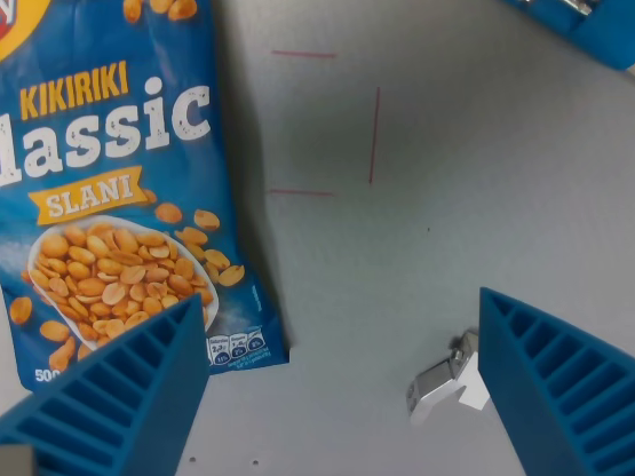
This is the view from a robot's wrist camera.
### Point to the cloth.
no cloth visible

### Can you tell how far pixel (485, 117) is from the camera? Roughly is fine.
37 cm

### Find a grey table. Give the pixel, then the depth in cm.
(481, 183), 39 cm

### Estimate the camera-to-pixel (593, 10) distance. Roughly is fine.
32 cm

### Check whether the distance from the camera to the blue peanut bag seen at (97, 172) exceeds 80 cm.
no

